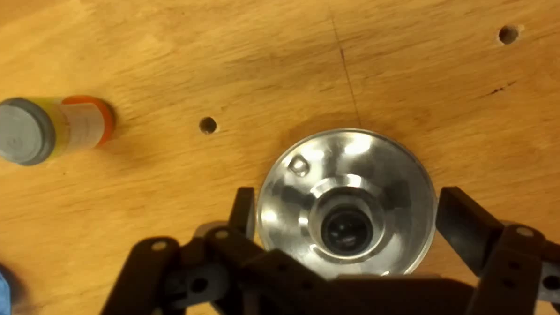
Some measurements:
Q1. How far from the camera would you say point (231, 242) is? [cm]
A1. 10.9 cm

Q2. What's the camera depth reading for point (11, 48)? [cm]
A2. 19.7 cm

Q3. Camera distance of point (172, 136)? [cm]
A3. 19.5 cm

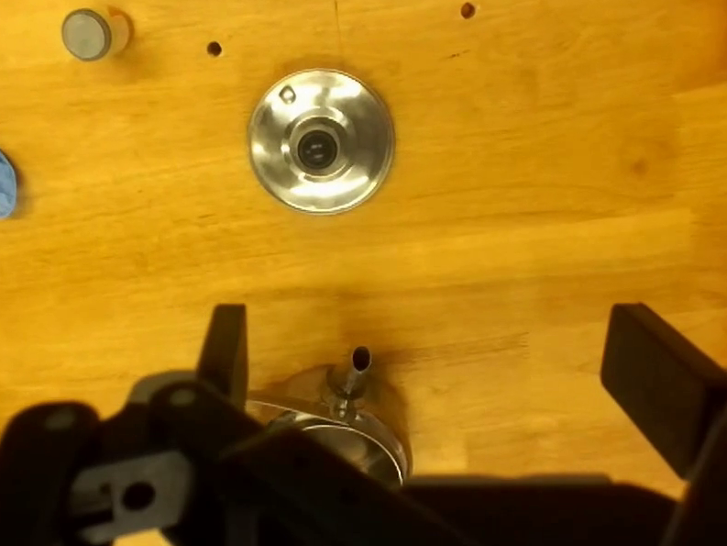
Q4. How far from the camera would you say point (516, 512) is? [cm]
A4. 9.2 cm

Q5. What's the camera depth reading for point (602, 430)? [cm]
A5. 52.7 cm

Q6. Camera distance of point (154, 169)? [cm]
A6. 44.8 cm

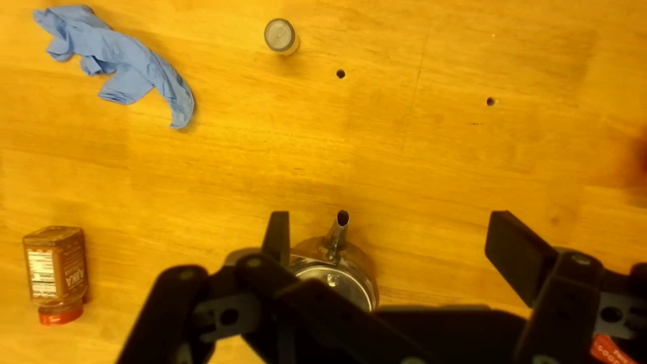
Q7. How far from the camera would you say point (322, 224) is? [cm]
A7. 42.6 cm

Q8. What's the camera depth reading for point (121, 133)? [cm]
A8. 41.7 cm

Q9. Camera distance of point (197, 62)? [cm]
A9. 39.7 cm

